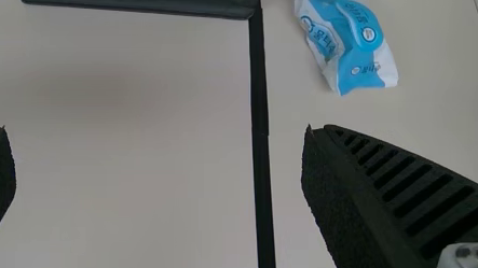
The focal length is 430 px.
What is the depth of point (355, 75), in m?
0.473
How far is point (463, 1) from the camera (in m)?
0.580
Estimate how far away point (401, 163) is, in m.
0.090
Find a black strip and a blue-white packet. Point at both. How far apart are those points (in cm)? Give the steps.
Black strip: pixel (258, 71), depth ≈ 50.6 cm
Blue-white packet: pixel (346, 42), depth ≈ 46.4 cm
Difference in the image plane ≈ 9.5 cm
Depth difference = 50.6 - 46.4 = 4.2 cm
Distance = √(difference in the image plane² + depth difference²) = √(9.5² + 4.2²) = 10.4 cm
